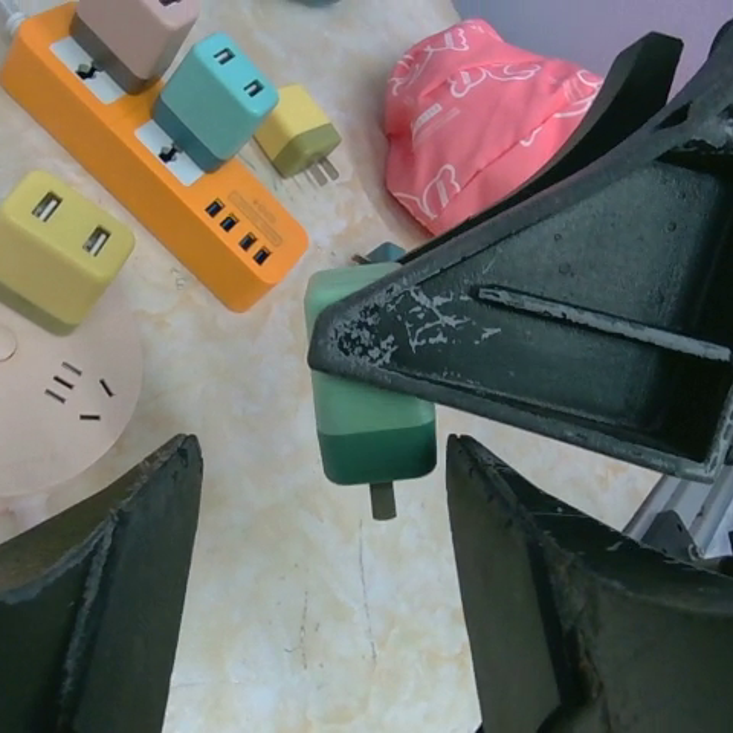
From the camera's view, which side of the loose yellow plug faces away from the orange power strip, left or right, so a sideways reach there won't hit the orange power strip?
[A] left
[B] right
B
Suppose the loose yellow plug was accidentally set down in the orange power strip's spot. To return it, should it go left or right in this view?
[A] right
[B] left
A
